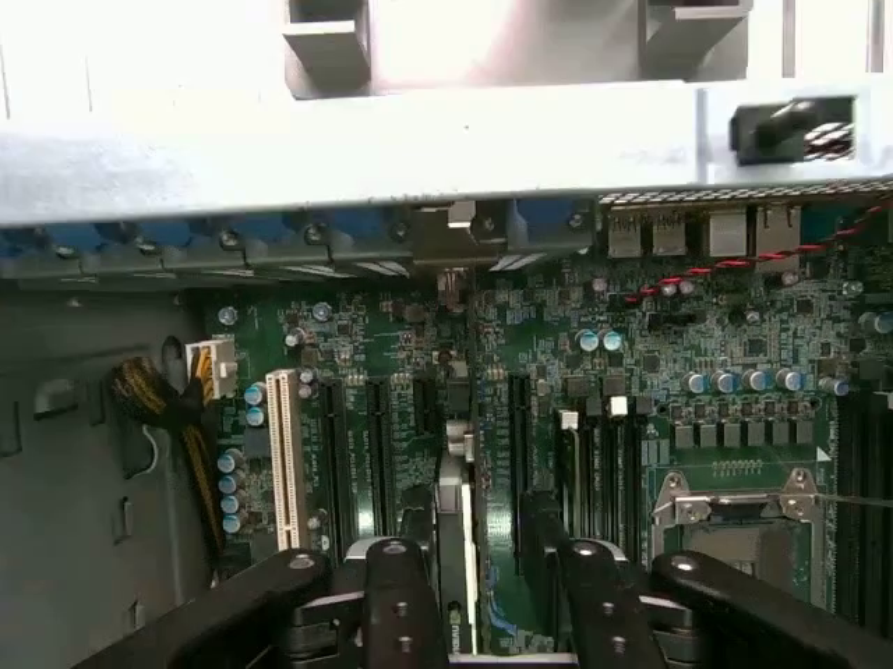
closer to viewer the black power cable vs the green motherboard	the black power cable
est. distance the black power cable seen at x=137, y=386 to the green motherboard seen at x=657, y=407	0.204 m
